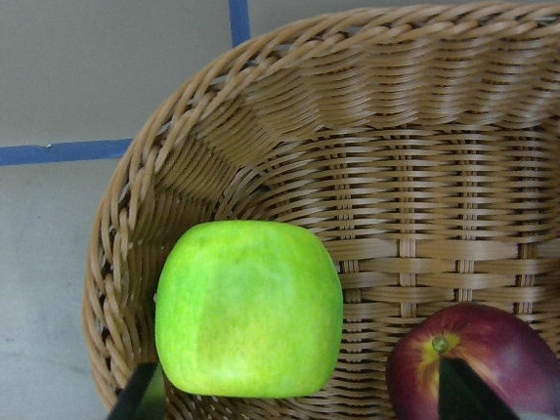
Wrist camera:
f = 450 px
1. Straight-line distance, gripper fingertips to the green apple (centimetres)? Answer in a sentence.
Distance from the claw tips to the green apple is estimated at 3.3 cm.
